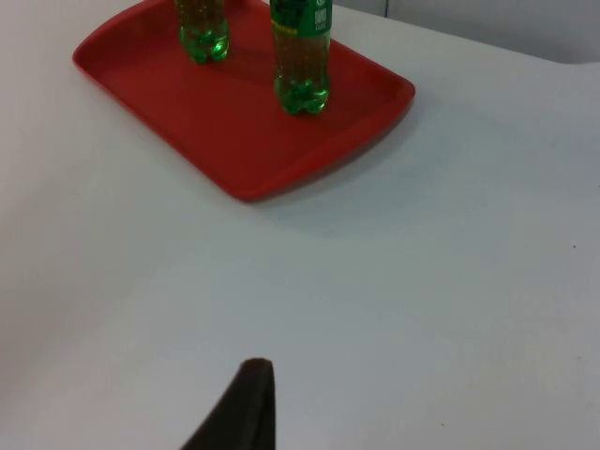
### Which is farther out, the spot at pixel x=201, y=187 or the spot at pixel x=562, y=85?
the spot at pixel x=562, y=85

### What's the additional depth of the tray located at x=234, y=122 compared with the spot at pixel x=382, y=339 in centimeters?
18.0 cm

### Looking at this photo, what's the depth of the spot at pixel x=40, y=183 in centimeters?
57.0 cm

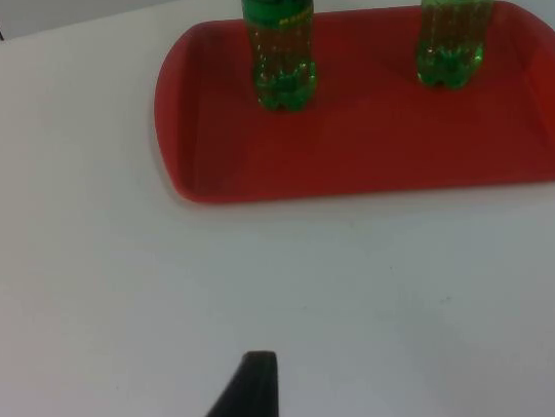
### Which is farther out, the tray located at x=372, y=153 or the spot at pixel x=172, y=293?
the tray located at x=372, y=153

### What's the additional depth of the spot at pixel x=27, y=209 compared with the spot at pixel x=369, y=388 in centimeters?
12.5 cm

### Looking at this photo, what's the depth of the spot at pixel x=331, y=278 in centimeters?
46.9 cm

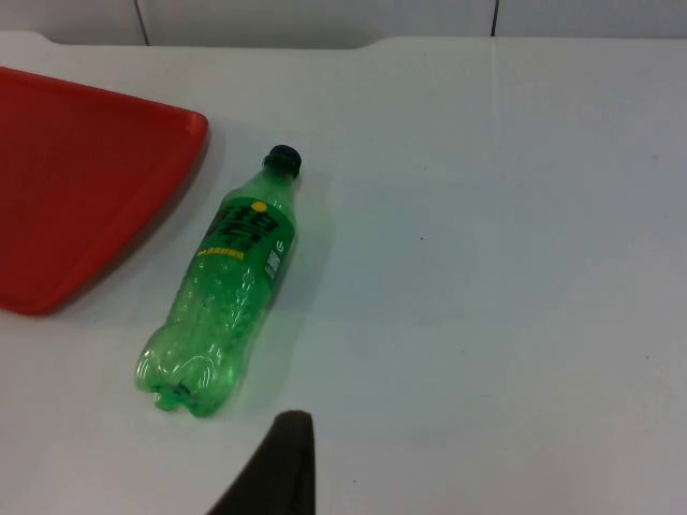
### Which is farther out, the table located at x=483, y=268 or the spot at pixel x=208, y=338?
the table located at x=483, y=268

### Looking at this photo, what's the depth of the tray located at x=75, y=193 in centimeters?
57.7 cm

